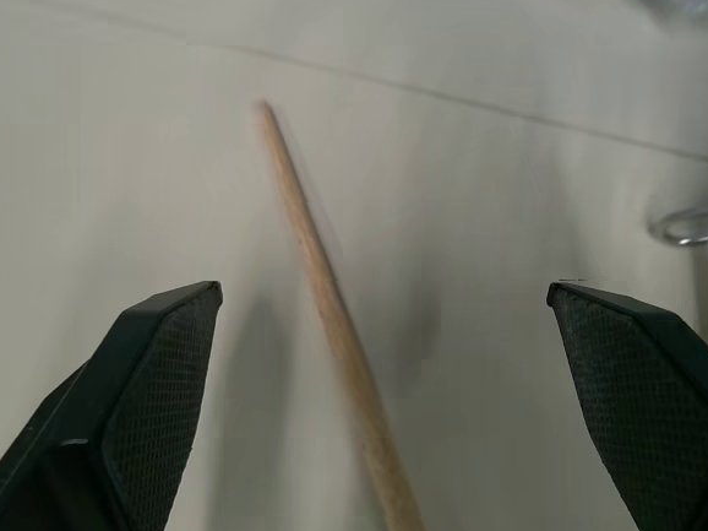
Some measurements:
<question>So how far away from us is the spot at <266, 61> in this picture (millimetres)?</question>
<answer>The spot at <266, 61> sits about 181 mm away.</answer>
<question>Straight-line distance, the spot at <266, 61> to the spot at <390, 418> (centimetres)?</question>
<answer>13.7 cm</answer>
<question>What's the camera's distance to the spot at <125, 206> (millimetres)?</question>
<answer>Approximately 140 mm.</answer>
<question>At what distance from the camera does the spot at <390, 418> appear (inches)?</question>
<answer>Roughly 4.6 in from the viewpoint.</answer>
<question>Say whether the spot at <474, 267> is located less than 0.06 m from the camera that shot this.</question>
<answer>no</answer>
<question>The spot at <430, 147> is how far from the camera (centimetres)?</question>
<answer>The spot at <430, 147> sits about 16.8 cm away.</answer>
